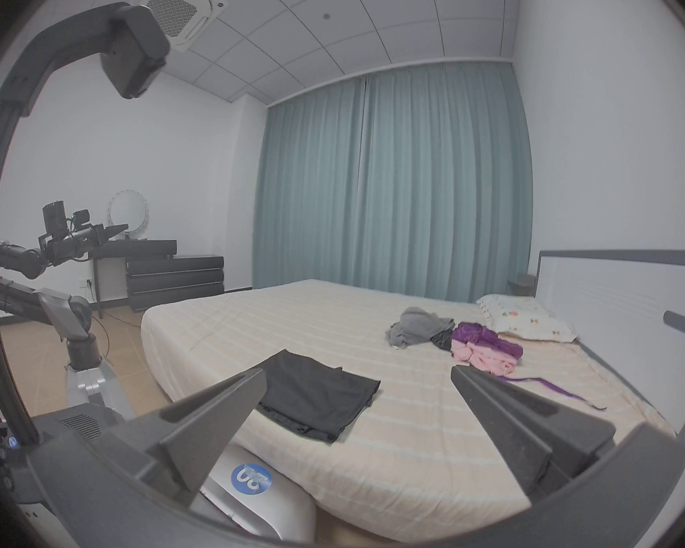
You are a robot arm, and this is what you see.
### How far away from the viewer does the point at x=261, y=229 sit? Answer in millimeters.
Estimated at 2793mm.

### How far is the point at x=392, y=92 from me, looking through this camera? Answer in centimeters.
About 176.1cm.

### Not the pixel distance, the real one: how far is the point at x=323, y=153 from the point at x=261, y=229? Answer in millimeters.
I get 1337mm.

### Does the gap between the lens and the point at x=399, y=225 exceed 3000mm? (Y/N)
N

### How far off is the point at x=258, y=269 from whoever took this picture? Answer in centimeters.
Looks like 287.9cm.

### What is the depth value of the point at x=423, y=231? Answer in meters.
It's roughly 1.808m from the lens.

